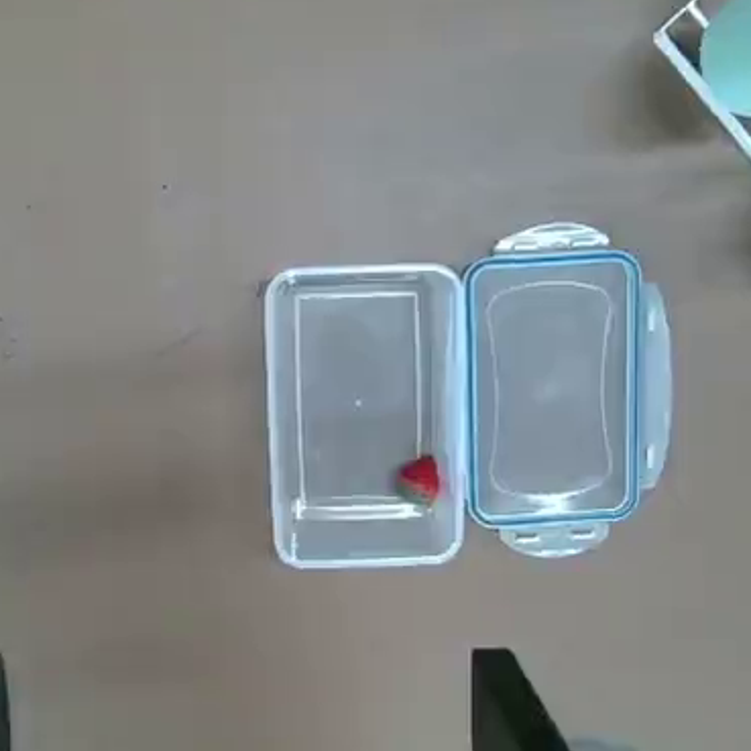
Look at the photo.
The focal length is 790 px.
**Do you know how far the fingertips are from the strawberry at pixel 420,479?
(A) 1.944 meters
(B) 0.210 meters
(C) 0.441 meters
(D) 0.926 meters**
C

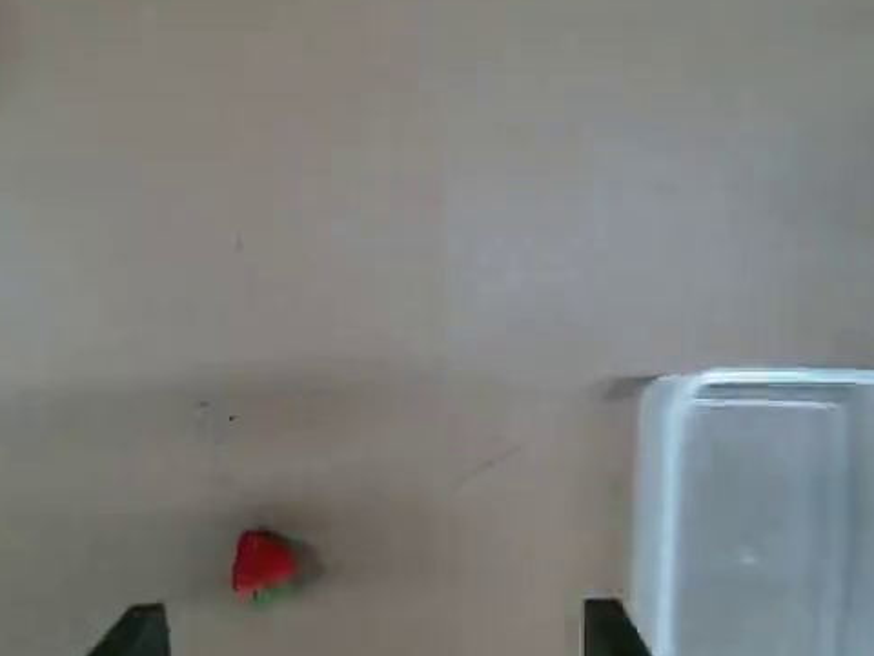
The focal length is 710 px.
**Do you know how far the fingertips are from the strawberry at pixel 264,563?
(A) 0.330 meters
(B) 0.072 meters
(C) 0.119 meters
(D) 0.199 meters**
D

